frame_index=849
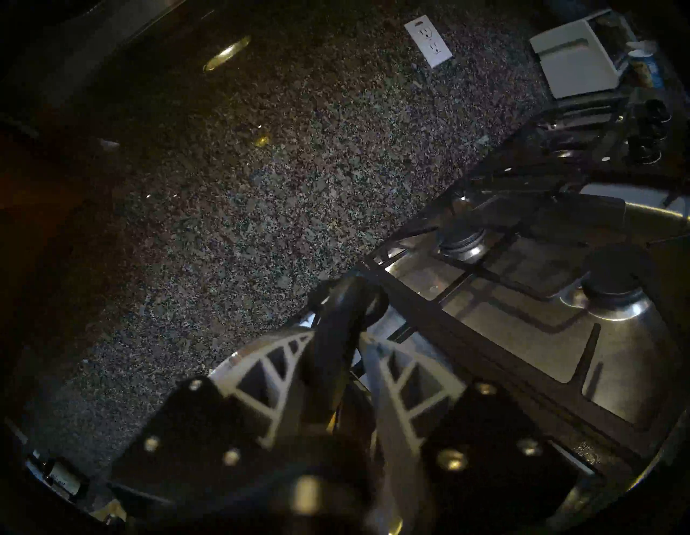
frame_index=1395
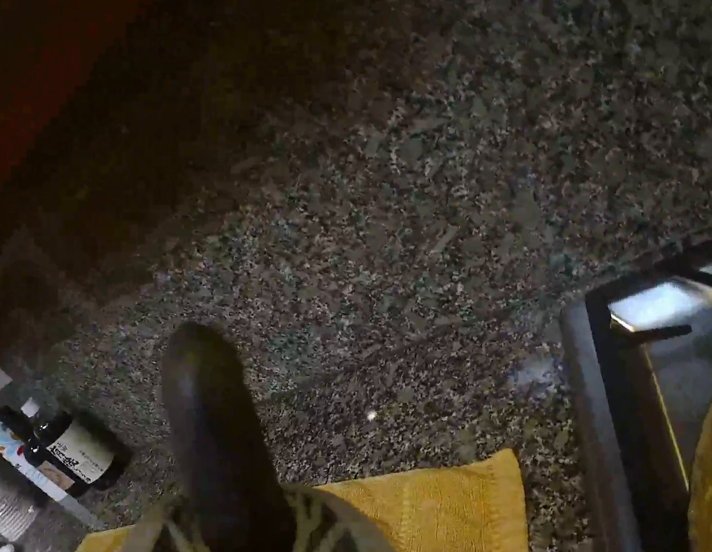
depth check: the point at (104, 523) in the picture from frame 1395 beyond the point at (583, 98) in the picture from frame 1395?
Yes.
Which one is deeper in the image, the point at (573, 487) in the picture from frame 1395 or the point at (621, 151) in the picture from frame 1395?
I'd go with the point at (621, 151) in the picture from frame 1395.
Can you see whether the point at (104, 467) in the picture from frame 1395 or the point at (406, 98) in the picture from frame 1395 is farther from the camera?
The more distant is the point at (104, 467) in the picture from frame 1395.
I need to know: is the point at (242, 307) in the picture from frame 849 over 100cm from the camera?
No.
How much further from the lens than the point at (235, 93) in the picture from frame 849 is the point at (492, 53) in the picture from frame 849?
The point at (492, 53) in the picture from frame 849 sits 9.1cm further back.
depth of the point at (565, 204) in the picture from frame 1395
Maybe 47.9cm.
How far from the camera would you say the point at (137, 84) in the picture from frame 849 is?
The point at (137, 84) in the picture from frame 849 sits about 38.9cm away.
